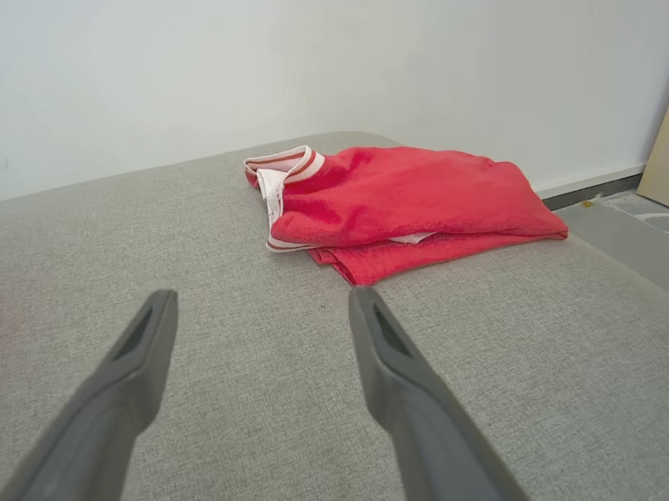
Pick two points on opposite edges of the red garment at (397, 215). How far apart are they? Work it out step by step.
Real size ≈ 20.6 cm
Opposite edges: (271, 214), (558, 217)
Apparent size = √((558 - 271)² + (217 - 214)²) = 287 px
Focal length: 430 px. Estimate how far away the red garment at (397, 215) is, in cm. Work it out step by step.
Depth = focal length × real size / apparent size = 430 × 20.6 / 287 = 30.9 cm
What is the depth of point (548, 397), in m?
0.207
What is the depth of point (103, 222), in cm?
36.5
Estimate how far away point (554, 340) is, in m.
0.232
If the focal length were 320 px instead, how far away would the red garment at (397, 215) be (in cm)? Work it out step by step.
Depth = focal length × real size / apparent size = 320 × 20.6 / 287 = 23.0 cm
